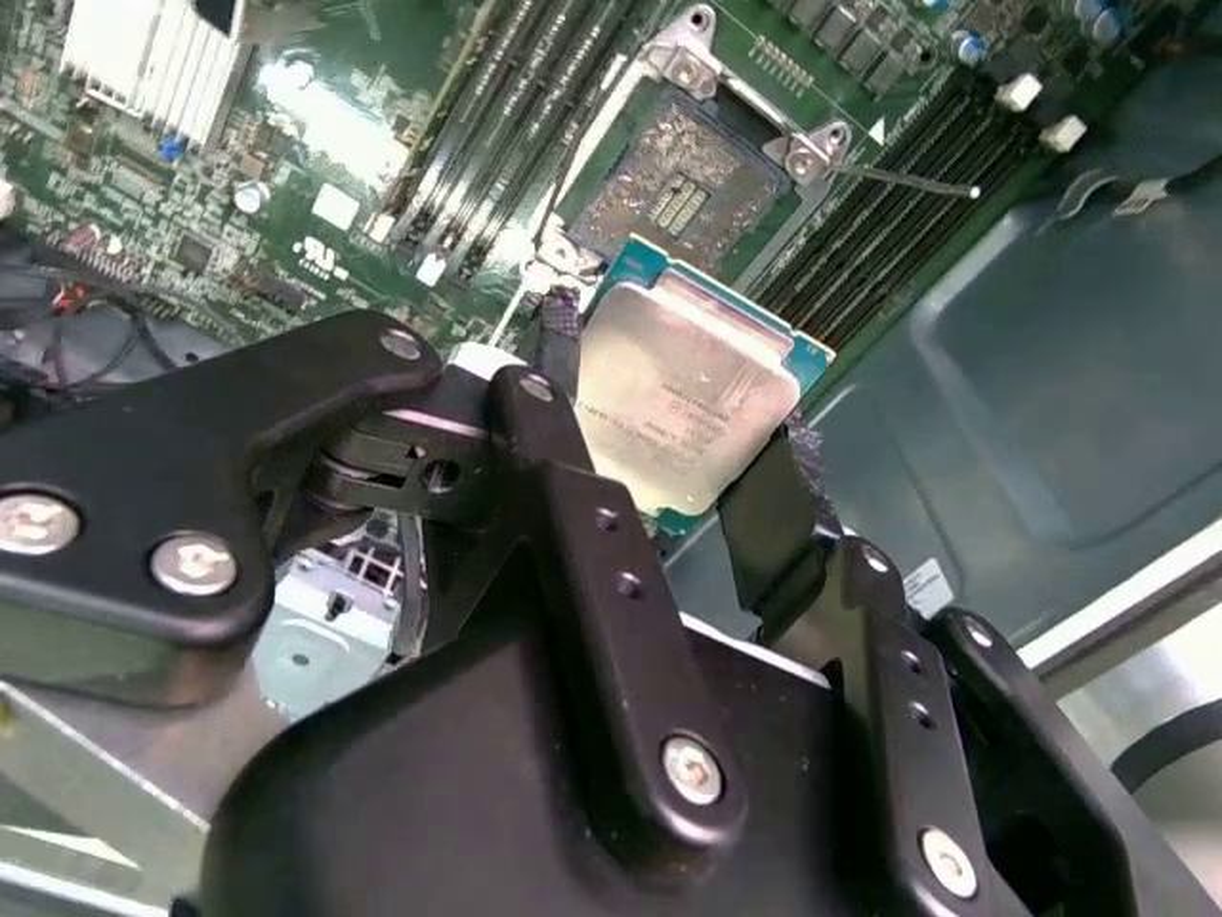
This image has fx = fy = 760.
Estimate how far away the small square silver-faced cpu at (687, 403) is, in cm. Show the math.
True size ≈ 4.2 cm
Endpoints: (581, 337), (761, 449)
Size in pixels = √((761 - 581)² + (449 - 337)²) = 212 px
Distance = focal length × true size / size in pixels = 760 × 4.2 / 212 = 15.1 cm
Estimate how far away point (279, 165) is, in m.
0.251
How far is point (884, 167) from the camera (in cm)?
24.2
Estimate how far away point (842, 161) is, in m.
0.244
